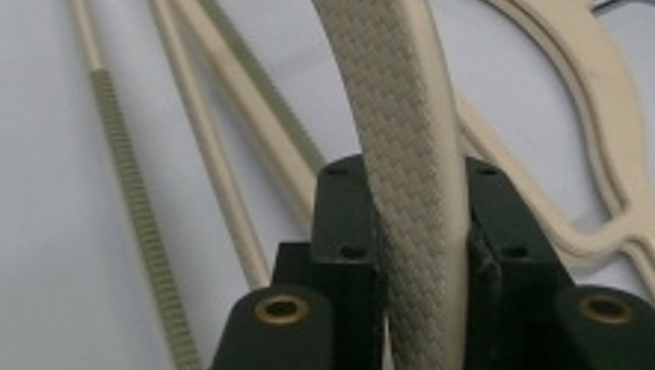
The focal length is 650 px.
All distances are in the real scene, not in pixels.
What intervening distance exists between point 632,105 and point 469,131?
0.189ft

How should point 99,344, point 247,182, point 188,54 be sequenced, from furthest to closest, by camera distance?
point 188,54 → point 247,182 → point 99,344

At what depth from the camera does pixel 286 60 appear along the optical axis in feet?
0.732

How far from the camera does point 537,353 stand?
0.077 meters

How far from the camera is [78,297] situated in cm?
18.0

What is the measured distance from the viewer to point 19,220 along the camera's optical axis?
7.52 inches

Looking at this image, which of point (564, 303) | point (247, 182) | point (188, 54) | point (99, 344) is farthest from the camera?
point (188, 54)

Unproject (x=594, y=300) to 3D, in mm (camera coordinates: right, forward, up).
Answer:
(31, 73, -13)

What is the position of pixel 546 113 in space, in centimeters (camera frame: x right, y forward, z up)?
(7.4, 21.5, 2.4)

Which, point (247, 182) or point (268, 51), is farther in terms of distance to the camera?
point (268, 51)

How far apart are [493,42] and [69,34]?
151 millimetres

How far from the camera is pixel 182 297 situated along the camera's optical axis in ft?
0.594

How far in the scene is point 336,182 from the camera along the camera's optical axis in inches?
3.98

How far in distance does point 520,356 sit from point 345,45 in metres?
0.046

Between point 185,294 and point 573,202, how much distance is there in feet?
0.396

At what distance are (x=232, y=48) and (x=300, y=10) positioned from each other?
0.032 metres

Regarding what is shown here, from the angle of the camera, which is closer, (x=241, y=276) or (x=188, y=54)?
(x=241, y=276)

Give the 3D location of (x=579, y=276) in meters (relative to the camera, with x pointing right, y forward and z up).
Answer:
(0.074, 0.187, -0.027)

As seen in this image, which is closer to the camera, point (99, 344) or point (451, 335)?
point (451, 335)

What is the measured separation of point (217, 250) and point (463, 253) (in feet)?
0.386

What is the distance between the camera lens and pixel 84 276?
183 millimetres

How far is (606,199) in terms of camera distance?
0.197 metres

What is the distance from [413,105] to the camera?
8.0cm
